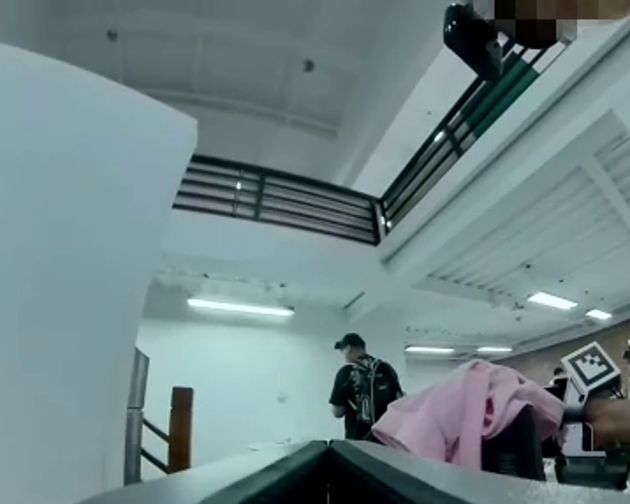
Operator: Tell me if the pink garment is nearer to the camera than 0.2 m. (Y/N)
Not visible? Then just say 'missing'.
Robot: N.
Operator: How much deeper does the spot at pixel (454, 335) sit in the image than the spot at pixel (488, 263)?
Robot: ~2.36 m.
Operator: What's farther from the viewpoint: the spot at pixel (342, 189) or the spot at pixel (500, 404)?
Robot: The spot at pixel (342, 189).
